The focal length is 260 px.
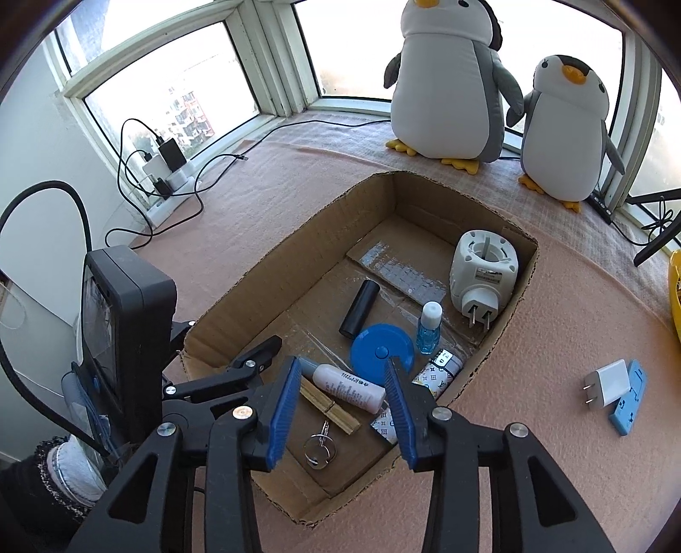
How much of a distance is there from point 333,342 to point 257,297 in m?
0.075

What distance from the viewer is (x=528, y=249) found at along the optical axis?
6.68 inches

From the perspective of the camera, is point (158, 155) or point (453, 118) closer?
point (453, 118)

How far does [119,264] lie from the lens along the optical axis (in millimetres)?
90

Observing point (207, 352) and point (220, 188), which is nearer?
point (207, 352)

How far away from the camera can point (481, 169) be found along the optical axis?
1.023 feet

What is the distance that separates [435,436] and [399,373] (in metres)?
0.035

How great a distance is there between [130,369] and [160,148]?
19.85 inches

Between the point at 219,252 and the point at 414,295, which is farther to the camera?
the point at 219,252

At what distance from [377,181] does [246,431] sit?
23.9 centimetres

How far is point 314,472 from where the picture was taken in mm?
167

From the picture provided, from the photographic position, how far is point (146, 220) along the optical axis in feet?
1.204

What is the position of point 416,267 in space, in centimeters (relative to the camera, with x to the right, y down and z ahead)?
(7.0, -2.7, 23.9)

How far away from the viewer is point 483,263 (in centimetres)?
16.5

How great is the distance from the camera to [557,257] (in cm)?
21.7

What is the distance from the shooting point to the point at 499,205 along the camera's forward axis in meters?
0.271

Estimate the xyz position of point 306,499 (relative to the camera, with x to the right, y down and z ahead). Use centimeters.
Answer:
(-2.4, 13.6, 13.6)
